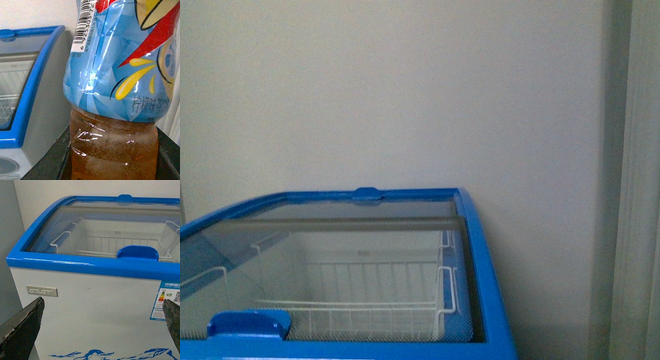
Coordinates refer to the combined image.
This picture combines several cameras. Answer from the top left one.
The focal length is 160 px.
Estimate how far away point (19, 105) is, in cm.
42.9
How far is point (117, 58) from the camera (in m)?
0.063
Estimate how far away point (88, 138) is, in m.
0.068
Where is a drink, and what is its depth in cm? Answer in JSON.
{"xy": [120, 68], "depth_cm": 6.3}
